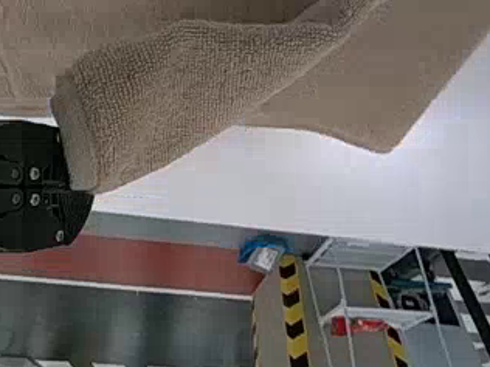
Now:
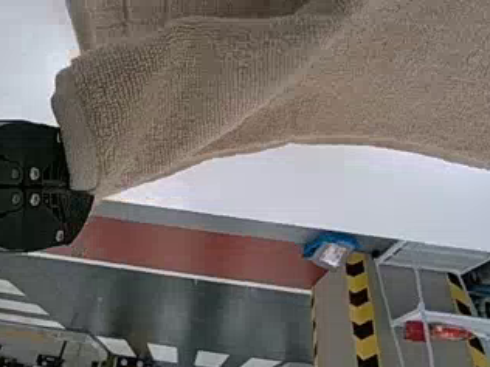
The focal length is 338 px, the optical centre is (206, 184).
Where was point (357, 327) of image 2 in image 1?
[289, 328]
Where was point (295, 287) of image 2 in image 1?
[235, 293]
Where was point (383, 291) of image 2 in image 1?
[313, 292]
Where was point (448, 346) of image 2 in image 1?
[369, 338]
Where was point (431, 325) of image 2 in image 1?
[353, 320]
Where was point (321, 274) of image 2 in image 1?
[260, 279]
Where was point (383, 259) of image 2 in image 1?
[312, 261]
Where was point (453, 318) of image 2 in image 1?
[372, 311]
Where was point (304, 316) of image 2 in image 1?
[246, 322]
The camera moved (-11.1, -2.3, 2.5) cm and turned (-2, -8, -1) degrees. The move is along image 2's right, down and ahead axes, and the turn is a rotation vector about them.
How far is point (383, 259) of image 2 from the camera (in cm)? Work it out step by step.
In image 1: (312, 261)
Lens distortion: small
With the camera's turn undone = (312, 261) rotated by (2, 8, 1) degrees = (364, 255)
Shift in x = 364 - 383 = -19 px
Pixels from centre = 364 - 206 = 158 px
Depth = (focal length * move right - pixels from centre * move ahead) / shift = (338 * (-11.1) - 158 * 2.5) / (-19) = (-3751.8 - 395) / (-19) = -4146.8 / (-19) = 218.3 cm
